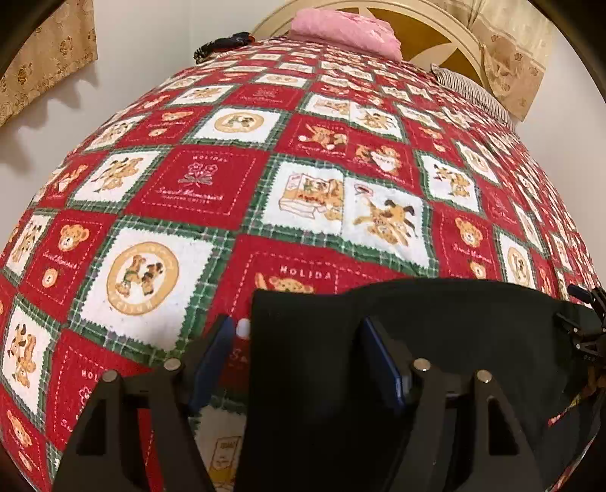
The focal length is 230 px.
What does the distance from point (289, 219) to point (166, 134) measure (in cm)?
17.8

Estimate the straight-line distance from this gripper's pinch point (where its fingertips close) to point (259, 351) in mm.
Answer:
35

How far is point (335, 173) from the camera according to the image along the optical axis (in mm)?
186

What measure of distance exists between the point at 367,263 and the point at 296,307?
0.057m

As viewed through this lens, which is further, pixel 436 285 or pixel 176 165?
pixel 176 165

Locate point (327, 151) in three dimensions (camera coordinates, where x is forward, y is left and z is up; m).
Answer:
(0.203, -0.030, 0.102)

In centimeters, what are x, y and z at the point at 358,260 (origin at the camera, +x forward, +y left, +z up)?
(14.4, -3.9, -0.1)

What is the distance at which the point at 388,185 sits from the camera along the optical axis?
18.9 centimetres

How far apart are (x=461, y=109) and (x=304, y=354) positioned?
2.823 ft

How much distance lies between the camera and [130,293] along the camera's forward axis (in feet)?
0.364

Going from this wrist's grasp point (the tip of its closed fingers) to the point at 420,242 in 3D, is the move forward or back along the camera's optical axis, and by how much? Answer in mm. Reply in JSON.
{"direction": "forward", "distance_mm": 29}

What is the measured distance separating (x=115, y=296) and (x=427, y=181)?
0.922 ft

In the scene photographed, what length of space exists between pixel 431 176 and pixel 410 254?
0.398ft

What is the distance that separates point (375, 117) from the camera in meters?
0.264

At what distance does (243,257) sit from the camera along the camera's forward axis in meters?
0.134

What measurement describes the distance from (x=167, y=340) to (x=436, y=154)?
32.9cm

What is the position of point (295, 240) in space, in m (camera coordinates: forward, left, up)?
(0.145, 0.001, 0.011)

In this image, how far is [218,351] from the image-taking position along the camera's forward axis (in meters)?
0.088

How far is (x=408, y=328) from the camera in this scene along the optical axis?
113 mm

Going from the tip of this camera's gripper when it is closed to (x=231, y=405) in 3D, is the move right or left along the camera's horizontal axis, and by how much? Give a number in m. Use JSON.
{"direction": "left", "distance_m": 0.030}

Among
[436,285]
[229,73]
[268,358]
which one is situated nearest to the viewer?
[268,358]

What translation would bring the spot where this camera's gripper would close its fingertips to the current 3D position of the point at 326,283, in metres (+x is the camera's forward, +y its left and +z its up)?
(0.002, -0.017, 0.020)

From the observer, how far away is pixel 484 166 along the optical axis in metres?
0.256

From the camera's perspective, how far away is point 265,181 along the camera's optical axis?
170 millimetres

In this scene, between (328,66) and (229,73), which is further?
(328,66)

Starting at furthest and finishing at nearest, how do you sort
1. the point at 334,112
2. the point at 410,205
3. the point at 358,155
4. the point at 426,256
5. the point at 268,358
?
the point at 334,112, the point at 358,155, the point at 410,205, the point at 426,256, the point at 268,358
